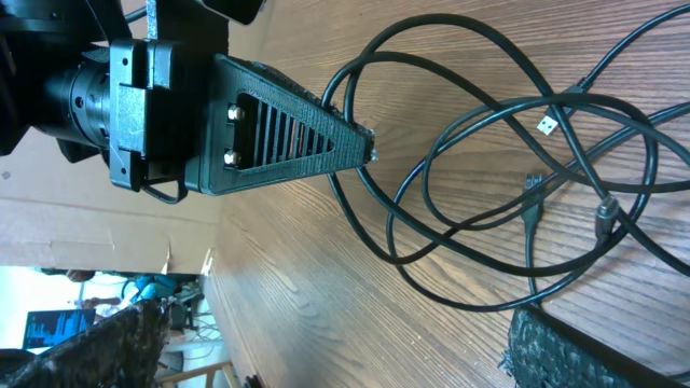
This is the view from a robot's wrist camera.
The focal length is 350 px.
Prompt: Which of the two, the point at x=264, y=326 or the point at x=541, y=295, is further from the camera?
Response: the point at x=264, y=326

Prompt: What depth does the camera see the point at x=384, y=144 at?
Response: 44.5 centimetres

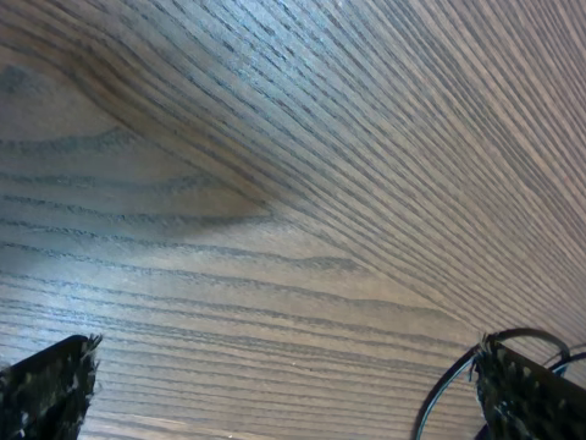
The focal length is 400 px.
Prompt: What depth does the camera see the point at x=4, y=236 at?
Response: 12.9 centimetres

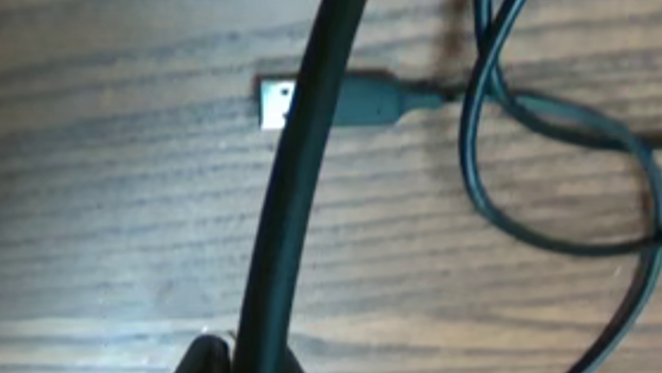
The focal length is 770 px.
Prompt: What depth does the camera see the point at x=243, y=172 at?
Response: 21.0 centimetres

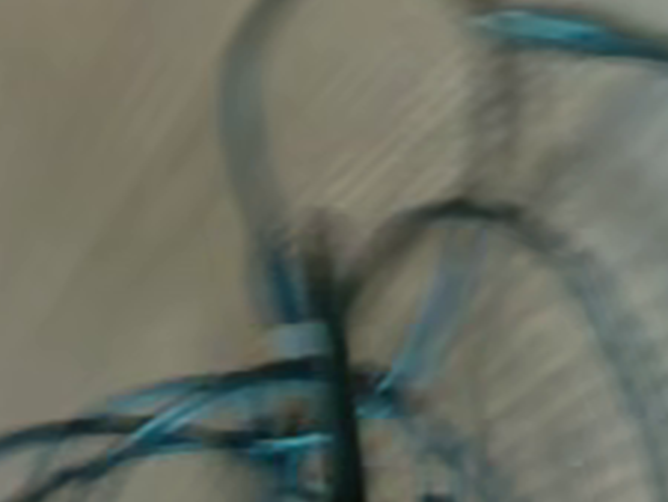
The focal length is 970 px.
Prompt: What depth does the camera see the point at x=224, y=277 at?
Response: 37.5 centimetres

